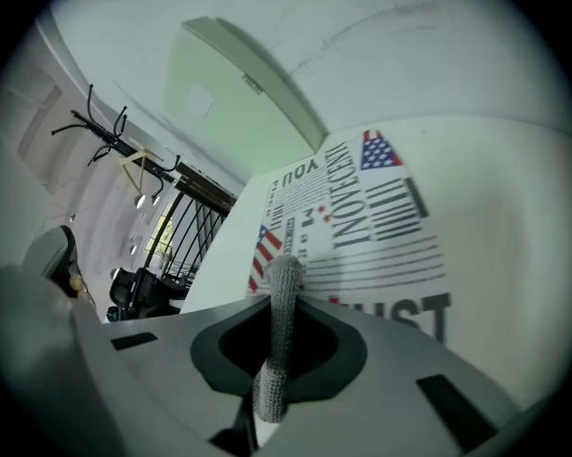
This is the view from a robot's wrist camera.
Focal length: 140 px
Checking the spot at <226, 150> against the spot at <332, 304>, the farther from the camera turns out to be the spot at <226, 150>.
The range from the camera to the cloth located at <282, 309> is 86mm.
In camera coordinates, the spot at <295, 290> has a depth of 92mm.
